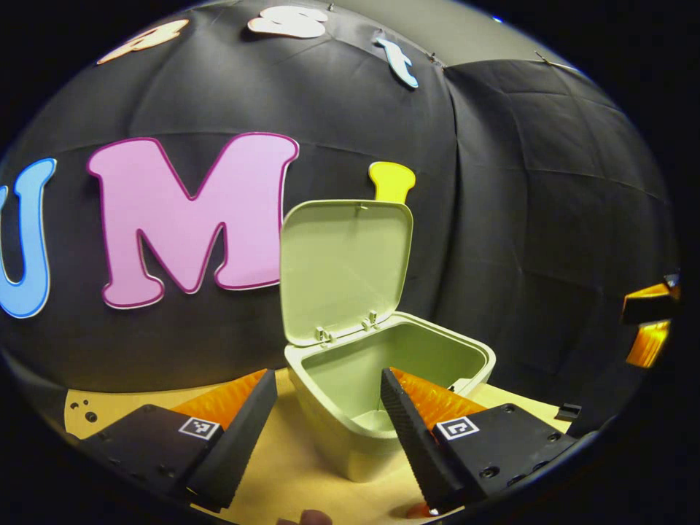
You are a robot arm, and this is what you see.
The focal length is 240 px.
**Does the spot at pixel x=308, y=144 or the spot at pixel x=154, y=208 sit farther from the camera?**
The spot at pixel x=308, y=144

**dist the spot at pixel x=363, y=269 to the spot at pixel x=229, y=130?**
33.9 cm

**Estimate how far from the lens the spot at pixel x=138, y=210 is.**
23.9 cm

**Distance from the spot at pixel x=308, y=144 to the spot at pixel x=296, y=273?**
30.5 cm

